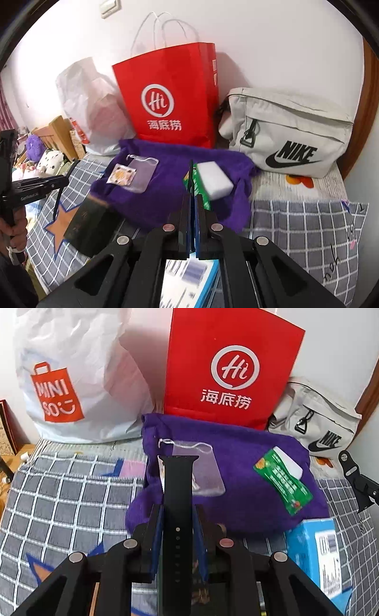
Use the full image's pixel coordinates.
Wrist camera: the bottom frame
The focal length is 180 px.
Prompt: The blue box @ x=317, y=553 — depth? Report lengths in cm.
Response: 18.8 cm from the camera.

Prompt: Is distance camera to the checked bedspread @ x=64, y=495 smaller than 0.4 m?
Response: Yes

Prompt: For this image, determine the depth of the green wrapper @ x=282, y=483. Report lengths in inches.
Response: Approximately 12.1 in.

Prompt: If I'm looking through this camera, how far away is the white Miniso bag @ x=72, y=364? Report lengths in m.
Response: It's 0.158 m away.

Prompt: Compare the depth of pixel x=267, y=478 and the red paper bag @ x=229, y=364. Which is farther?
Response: I think pixel x=267, y=478.

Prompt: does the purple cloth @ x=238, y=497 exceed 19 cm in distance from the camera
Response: Yes

